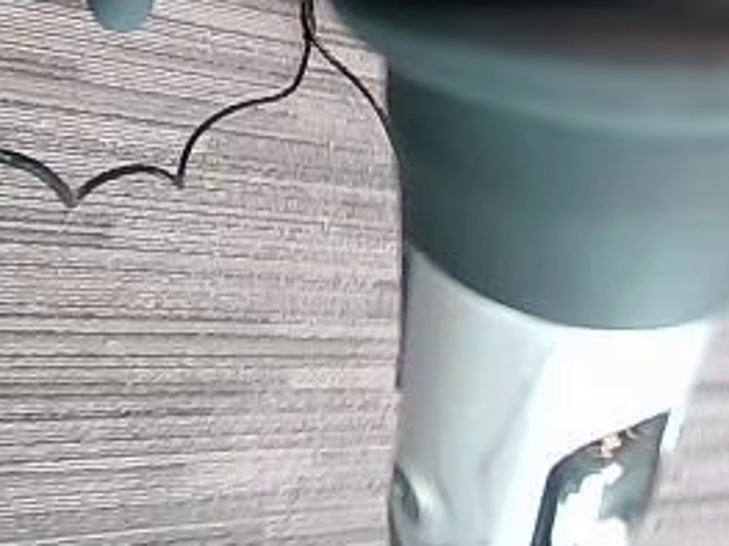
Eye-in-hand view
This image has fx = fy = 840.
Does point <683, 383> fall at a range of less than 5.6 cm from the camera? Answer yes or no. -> No.
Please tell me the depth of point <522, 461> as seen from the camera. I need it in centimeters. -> Around 8.2 cm.
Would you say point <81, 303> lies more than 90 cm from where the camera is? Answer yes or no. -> No.
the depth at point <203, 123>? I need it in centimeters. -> 65.5 cm or so.
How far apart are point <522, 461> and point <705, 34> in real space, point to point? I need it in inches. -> About 1.7 in, straight-line.
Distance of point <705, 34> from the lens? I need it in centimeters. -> Looks like 5.2 cm.
